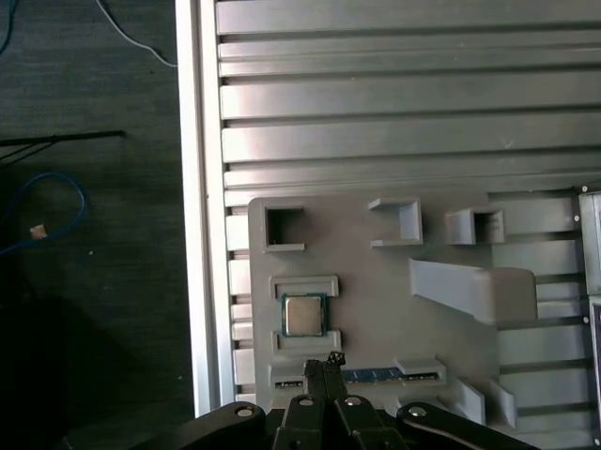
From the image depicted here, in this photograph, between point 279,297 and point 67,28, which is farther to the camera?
point 67,28

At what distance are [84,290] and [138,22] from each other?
884 mm

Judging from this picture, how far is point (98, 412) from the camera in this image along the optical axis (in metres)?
1.15

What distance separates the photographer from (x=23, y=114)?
1.19 m

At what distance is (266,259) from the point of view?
1.080 feet

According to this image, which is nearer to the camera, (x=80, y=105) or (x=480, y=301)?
(x=480, y=301)

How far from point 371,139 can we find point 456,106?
87 mm

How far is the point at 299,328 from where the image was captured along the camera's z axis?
1.030ft

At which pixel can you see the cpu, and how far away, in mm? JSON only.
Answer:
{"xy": [302, 316], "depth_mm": 314}

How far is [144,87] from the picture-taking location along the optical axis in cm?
119.4

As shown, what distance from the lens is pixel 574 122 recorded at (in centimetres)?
34.7

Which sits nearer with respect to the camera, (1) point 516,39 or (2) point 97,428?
(1) point 516,39

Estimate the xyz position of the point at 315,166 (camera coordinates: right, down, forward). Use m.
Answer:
(0.014, -0.058, 0.341)

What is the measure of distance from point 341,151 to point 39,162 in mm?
1222

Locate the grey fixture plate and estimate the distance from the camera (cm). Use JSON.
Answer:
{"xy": [376, 300], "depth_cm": 33.0}

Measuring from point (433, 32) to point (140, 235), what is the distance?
3.473 feet

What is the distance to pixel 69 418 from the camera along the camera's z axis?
1.15 metres

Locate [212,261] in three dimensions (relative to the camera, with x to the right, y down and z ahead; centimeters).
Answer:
(-7.8, 2.8, 33.7)

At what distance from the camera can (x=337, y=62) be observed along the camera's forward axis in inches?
13.53

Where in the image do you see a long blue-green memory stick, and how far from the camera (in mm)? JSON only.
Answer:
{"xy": [376, 376], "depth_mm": 313}
